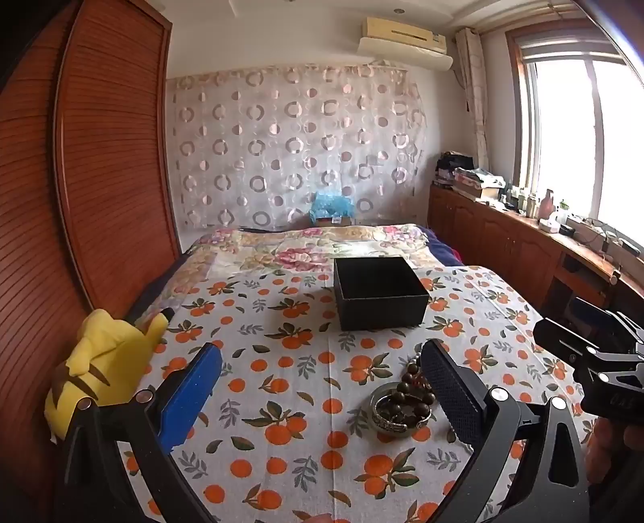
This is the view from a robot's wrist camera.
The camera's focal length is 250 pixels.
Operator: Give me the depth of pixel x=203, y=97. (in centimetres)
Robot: 155.0 centimetres
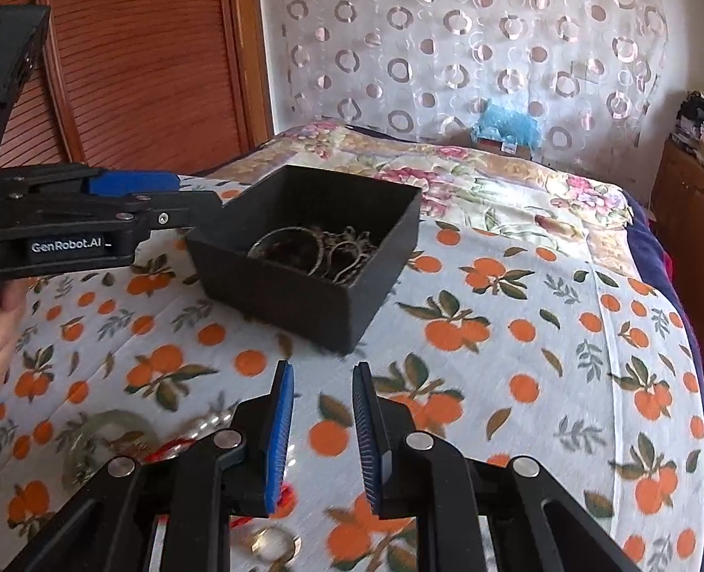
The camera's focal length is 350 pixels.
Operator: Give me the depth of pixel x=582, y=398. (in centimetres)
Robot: 17.9 centimetres
